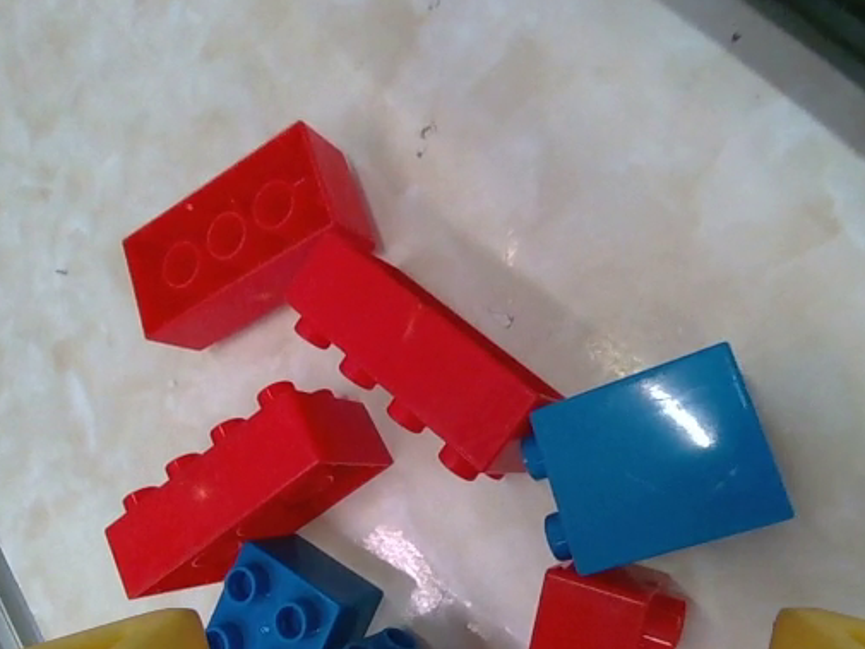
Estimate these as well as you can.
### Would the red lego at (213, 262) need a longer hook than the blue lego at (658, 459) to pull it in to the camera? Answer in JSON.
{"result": "yes"}

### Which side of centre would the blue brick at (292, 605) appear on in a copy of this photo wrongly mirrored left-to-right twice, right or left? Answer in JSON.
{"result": "left"}

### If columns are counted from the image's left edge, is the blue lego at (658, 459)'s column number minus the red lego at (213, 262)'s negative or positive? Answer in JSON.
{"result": "positive"}

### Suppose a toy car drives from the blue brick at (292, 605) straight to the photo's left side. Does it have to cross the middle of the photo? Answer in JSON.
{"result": "no"}

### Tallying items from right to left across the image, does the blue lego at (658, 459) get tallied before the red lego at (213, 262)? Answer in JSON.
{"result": "yes"}

